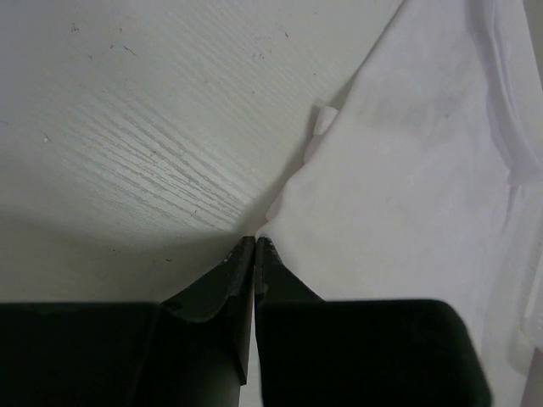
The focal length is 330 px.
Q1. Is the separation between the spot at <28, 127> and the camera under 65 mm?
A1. No

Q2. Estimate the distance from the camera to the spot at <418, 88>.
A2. I'd estimate 227 mm.

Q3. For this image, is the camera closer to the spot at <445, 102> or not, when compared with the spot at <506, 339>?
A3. Yes

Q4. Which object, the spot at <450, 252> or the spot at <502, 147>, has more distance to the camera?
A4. The spot at <502, 147> is further away.

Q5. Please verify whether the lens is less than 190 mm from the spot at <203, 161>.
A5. Yes

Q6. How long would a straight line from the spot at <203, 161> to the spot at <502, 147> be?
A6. roughly 346 mm

